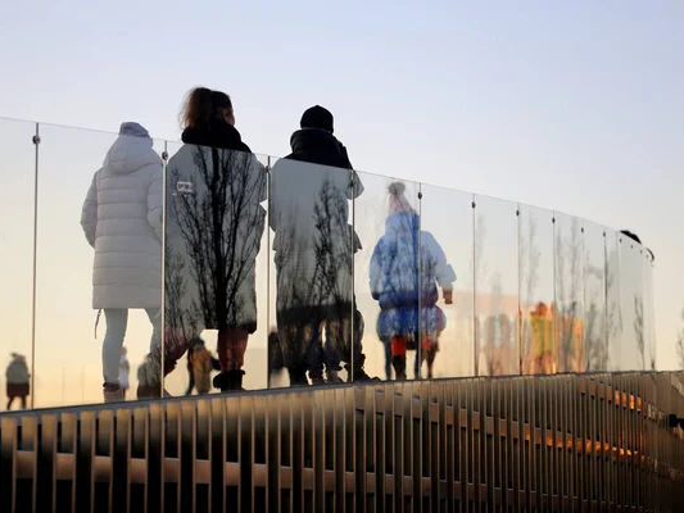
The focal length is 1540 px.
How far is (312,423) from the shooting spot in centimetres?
1214

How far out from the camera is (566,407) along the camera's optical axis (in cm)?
1852

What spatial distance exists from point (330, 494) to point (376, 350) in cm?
183

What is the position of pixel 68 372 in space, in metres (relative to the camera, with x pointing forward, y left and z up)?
(9.79, 1.74, -0.74)

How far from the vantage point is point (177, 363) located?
1085 cm

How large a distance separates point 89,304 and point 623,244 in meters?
13.3

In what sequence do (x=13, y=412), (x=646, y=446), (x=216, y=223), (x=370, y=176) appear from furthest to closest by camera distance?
(x=646, y=446)
(x=370, y=176)
(x=216, y=223)
(x=13, y=412)

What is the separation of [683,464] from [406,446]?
1650 cm

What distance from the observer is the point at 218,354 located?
37.1 feet

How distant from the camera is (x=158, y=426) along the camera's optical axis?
10287 mm

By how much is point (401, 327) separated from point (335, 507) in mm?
2434

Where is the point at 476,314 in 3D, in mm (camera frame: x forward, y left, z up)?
(16003, -1400, -607)

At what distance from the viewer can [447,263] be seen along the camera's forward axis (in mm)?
15096

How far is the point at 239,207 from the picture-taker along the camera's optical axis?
11.5 metres

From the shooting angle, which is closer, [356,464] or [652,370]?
[356,464]

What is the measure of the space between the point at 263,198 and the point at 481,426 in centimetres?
491

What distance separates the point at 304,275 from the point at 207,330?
1.45 meters

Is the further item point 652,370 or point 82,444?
point 652,370

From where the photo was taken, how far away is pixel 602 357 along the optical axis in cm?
2074

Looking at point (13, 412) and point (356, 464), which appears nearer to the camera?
point (13, 412)

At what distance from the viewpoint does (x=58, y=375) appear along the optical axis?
971 cm

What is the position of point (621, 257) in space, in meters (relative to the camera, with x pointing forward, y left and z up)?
(21.84, -3.97, -0.01)

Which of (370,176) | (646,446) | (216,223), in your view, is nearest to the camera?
(216,223)
